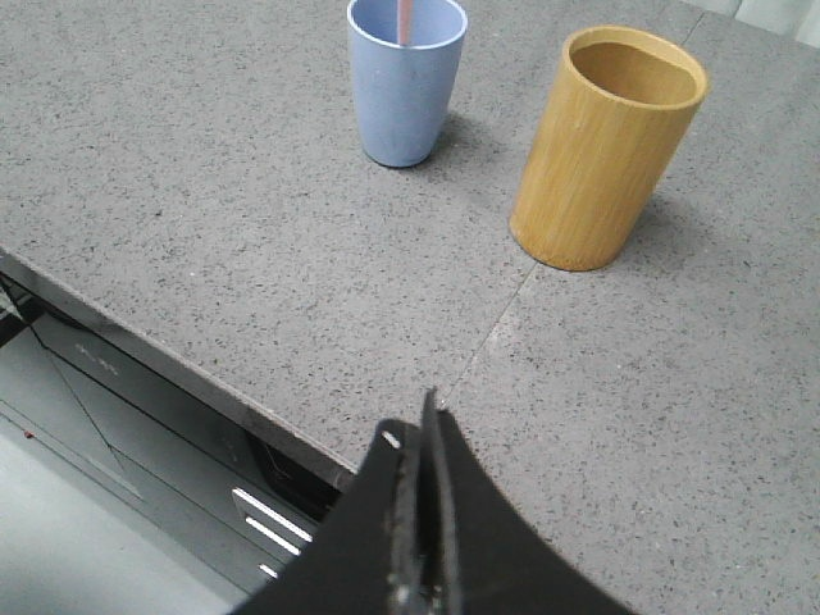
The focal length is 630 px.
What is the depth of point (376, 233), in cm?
43.3
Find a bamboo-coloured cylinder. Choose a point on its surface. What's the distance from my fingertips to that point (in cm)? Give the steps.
Where the fingertips would meet: pixel (422, 465), depth ≈ 11.7 cm
Bamboo-coloured cylinder: pixel (650, 80), depth ≈ 38.1 cm
Ahead = object depth − fingertip depth = 38.1 − 11.7 = 26.4 cm
Right of the fingertips ≈ 14.3 cm
Down from the fingertips ≈ -15.9 cm
Distance = √(ahead² + right² + down²) = √(26.4² + 14.3² + (-15.9)²) = 34.0 cm
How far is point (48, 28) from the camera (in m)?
0.552
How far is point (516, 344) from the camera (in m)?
0.385
